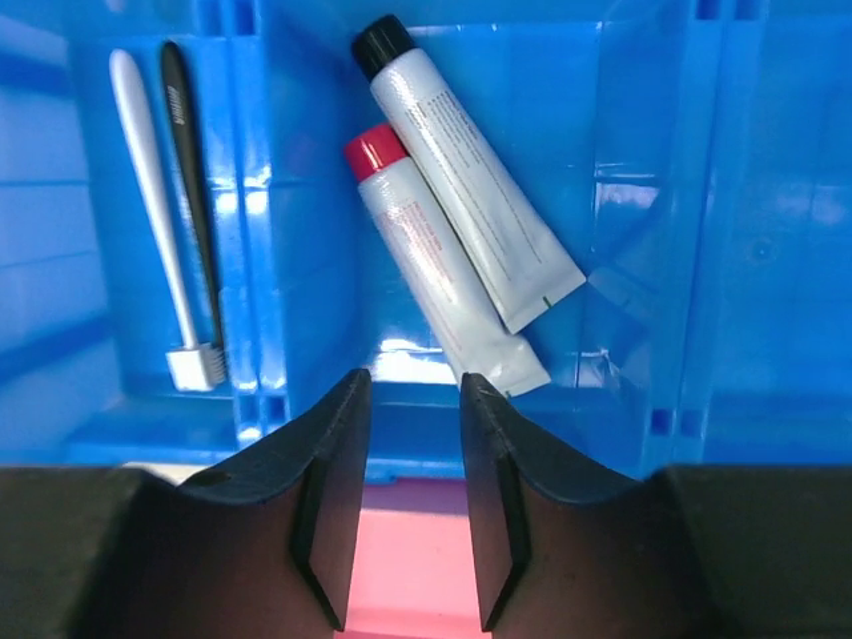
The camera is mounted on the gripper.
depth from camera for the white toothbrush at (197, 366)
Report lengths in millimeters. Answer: Along the camera's viewing axis, the white toothbrush at (197, 366) is 298 mm out.
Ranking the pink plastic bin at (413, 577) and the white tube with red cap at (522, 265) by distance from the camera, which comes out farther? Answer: Comparing the white tube with red cap at (522, 265) and the pink plastic bin at (413, 577), the more distant object is the pink plastic bin.
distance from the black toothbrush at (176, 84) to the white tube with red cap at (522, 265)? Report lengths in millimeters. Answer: The black toothbrush at (176, 84) and the white tube with red cap at (522, 265) sit about 200 mm from each other.
